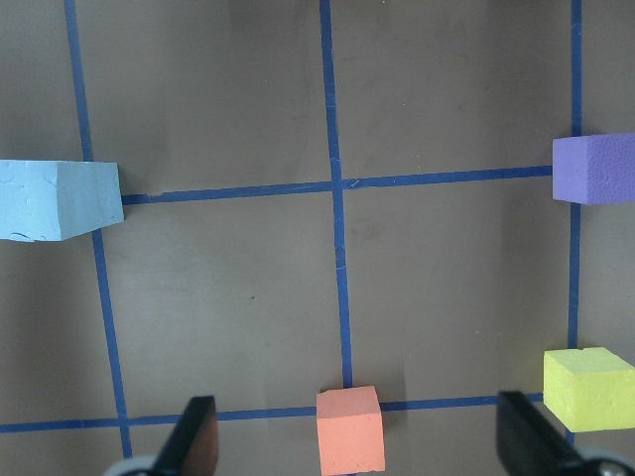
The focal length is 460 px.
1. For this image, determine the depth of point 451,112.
The range from the camera to point 451,112 is 44.5 cm.
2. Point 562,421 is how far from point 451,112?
As the crow flies, point 451,112 to point 562,421 is 31.9 cm.
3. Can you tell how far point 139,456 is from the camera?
The range from the camera to point 139,456 is 50.1 cm.
